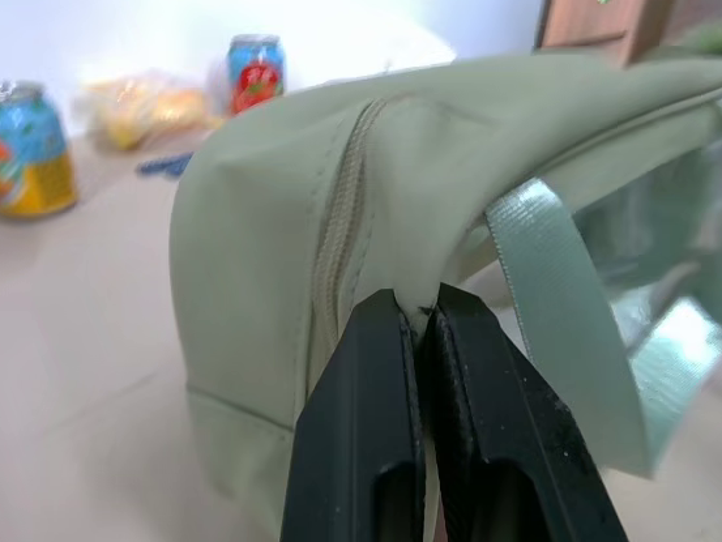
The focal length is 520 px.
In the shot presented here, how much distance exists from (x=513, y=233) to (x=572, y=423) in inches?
1.64

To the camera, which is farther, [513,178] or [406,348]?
[513,178]

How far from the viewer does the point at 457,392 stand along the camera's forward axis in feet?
0.217

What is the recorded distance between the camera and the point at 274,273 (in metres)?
0.121

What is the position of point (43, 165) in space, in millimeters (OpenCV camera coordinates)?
(-229, -77, 373)

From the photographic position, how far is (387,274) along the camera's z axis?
9.5cm

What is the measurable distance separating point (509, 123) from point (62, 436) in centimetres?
22.5

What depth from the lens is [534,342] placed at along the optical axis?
0.101 m

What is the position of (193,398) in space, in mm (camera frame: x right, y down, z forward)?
(-51, 39, 157)

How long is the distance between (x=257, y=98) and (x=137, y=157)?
0.471ft

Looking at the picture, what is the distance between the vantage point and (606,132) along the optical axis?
11.3cm

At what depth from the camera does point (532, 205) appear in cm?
9.8

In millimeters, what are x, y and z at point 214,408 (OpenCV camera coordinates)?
(-43, 40, 151)

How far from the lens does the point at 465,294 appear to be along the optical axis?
0.297 ft

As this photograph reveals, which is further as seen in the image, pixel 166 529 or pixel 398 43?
pixel 398 43

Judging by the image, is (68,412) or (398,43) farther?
(398,43)

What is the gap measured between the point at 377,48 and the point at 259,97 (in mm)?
139

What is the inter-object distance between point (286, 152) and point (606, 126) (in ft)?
0.232

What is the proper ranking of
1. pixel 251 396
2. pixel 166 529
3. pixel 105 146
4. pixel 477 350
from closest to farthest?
pixel 477 350 < pixel 251 396 < pixel 166 529 < pixel 105 146

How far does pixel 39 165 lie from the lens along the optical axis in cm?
37.0

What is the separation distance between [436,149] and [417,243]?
25 millimetres

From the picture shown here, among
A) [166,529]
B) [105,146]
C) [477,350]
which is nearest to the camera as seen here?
[477,350]

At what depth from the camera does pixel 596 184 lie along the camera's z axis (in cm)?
11.3
